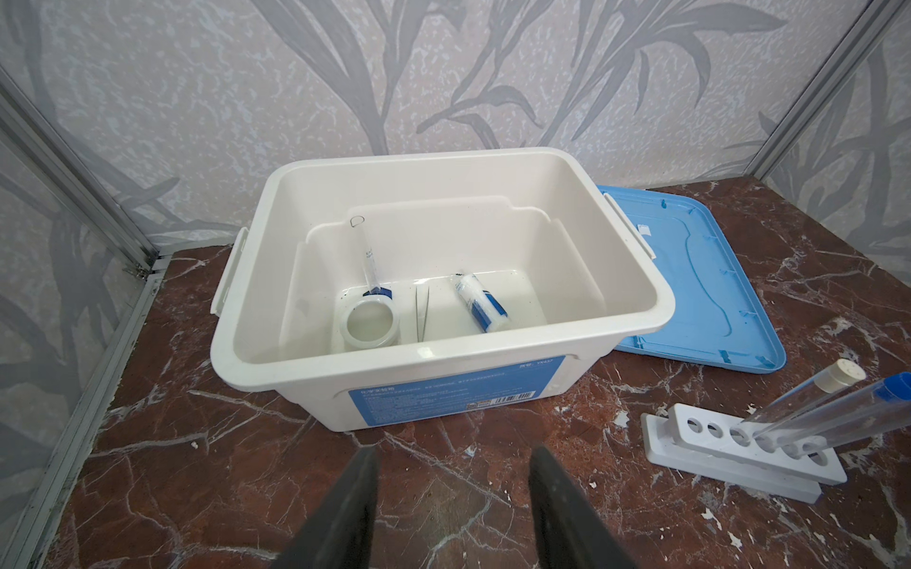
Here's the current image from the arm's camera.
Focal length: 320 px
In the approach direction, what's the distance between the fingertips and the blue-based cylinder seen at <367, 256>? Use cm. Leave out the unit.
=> 32.9
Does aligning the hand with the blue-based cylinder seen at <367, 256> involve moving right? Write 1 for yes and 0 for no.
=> 0
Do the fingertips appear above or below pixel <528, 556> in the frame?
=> above
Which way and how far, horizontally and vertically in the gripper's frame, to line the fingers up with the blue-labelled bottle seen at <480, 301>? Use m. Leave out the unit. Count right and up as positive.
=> [0.038, -0.114]
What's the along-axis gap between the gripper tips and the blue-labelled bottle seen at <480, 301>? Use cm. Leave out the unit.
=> 29.2
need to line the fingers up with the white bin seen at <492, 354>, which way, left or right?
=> right
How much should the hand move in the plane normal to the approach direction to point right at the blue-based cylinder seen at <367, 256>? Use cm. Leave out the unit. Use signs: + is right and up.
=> [-10.9, -7.1]
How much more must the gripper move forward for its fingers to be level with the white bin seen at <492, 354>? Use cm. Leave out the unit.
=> 10.9
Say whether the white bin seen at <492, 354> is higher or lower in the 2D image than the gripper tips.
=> higher
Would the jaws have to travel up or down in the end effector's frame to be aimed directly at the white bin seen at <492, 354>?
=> down
